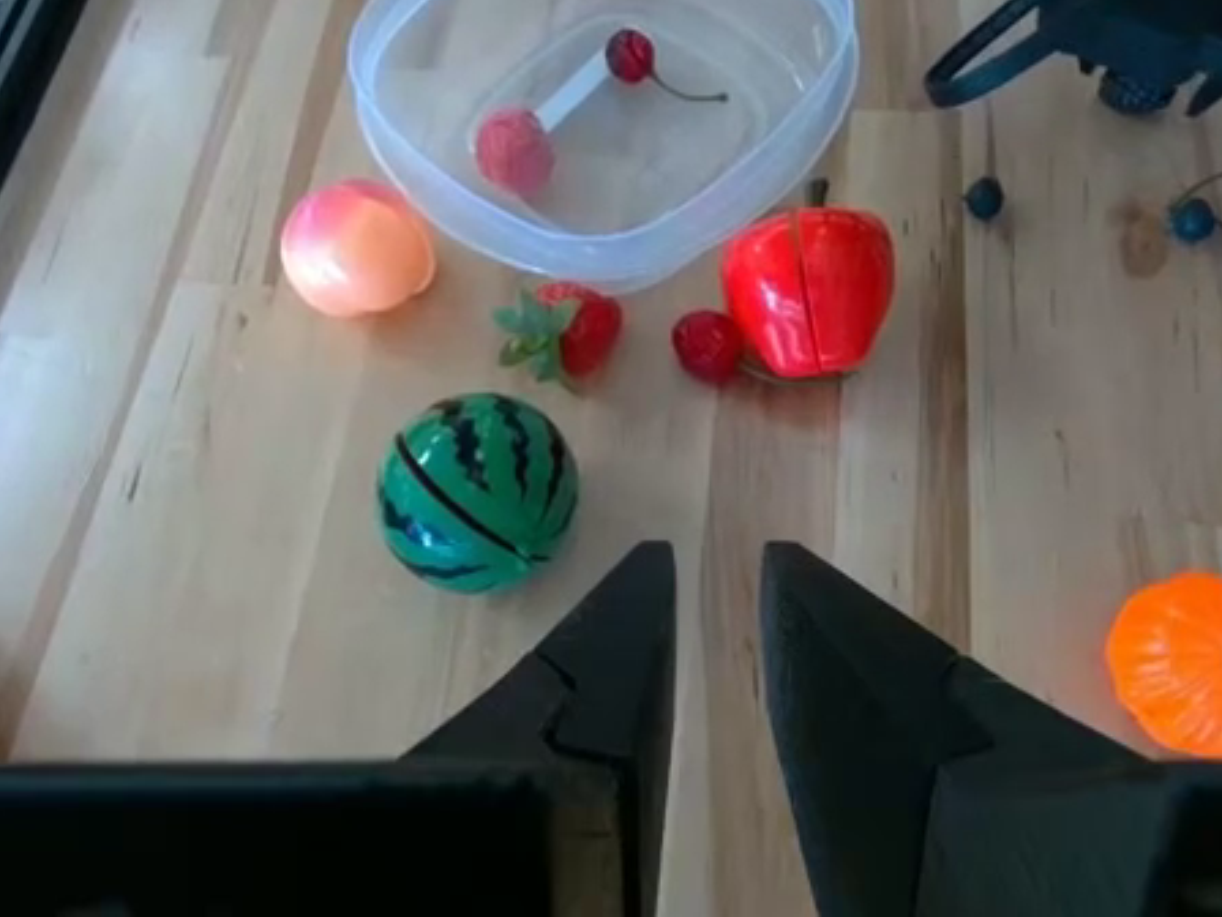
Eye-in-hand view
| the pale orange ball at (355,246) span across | 52mm. |
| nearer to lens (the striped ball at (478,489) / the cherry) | The striped ball. |
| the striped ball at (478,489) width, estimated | 59mm. |
